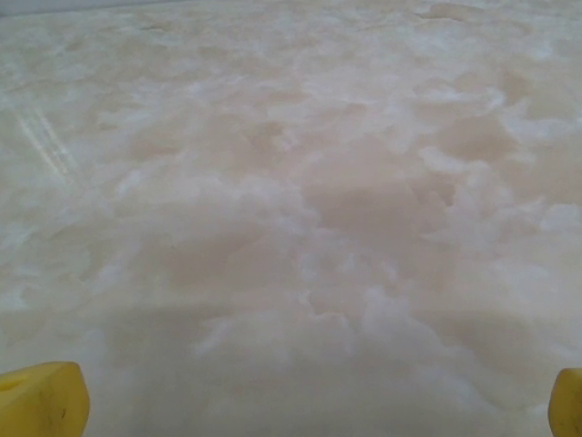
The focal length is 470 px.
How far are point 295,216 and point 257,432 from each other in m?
0.095

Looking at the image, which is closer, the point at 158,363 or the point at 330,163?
the point at 158,363

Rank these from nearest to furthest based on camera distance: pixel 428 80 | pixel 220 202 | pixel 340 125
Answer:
pixel 220 202 < pixel 340 125 < pixel 428 80

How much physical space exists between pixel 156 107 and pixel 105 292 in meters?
0.135

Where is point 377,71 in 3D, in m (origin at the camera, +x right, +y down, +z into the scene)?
(0.054, -0.092, 0.292)

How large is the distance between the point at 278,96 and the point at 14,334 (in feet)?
0.603

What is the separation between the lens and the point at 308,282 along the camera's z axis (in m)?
0.189

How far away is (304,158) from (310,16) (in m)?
0.167

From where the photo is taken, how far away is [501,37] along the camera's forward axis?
0.303m

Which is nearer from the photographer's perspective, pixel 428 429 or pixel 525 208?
pixel 428 429

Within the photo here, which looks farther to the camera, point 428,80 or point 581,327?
point 428,80

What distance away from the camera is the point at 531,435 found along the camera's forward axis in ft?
0.460

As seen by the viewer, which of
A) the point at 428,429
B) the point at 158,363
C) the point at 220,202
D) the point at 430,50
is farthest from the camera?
the point at 430,50

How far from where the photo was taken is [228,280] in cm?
19.4

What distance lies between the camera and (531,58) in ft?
0.926

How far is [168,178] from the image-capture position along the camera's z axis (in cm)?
24.3

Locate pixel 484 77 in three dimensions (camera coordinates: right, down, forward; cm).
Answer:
(11.6, -8.5, 27.4)

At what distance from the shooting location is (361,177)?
0.228m

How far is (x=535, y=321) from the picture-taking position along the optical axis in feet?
0.543

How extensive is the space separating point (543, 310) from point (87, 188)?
0.219m

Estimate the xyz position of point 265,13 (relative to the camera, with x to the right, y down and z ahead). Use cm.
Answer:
(-2.0, -16.0, 36.6)

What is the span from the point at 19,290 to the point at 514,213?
0.712 ft

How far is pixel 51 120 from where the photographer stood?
0.961ft
